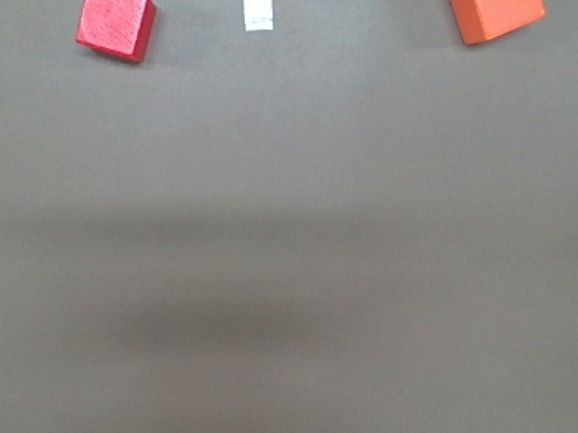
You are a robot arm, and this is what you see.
What is the distance between pixel (505, 290) and pixel (257, 418), measured point to point in inches? 10.8
What is the distance between pixel (243, 69) and pixel (220, 348), measured point to point in inches? 10.4
What is the distance between pixel (136, 298) and pixel (301, 310), measured point to point in inches? 6.3
Pixel (243, 69) — depth in inches? 21.2
Taking 40 in as the threshold, is pixel (69, 125) beyond it from the camera? True or false? false
Say the depth of pixel (136, 298). (in inches) 22.3
What's the distance from my viewpoint to pixel (505, 290) in inches? 23.8
Compute the depth of pixel (301, 310) in camera coordinates. (in inches) 23.1
